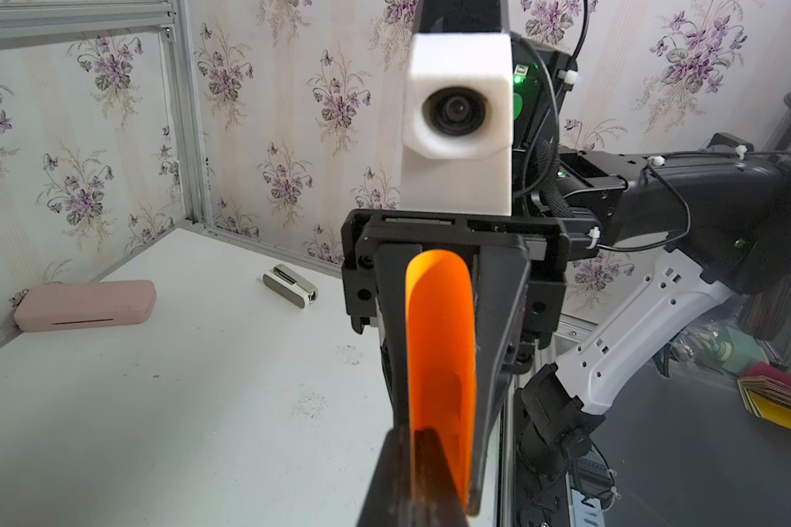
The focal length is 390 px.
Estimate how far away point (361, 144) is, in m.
0.757
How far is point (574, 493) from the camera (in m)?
0.515
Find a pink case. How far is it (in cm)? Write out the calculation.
Location: (85, 305)
Opposite edges: (83, 283), (86, 327)
Apparent size = √((86 − 83)² + (327 − 283)²) = 44 px
True size ≈ 6.9 cm
Distance from the camera = focal length × true size ÷ apparent size = 390 × 6.9 ÷ 44 = 61.2 cm
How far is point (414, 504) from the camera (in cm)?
7.1
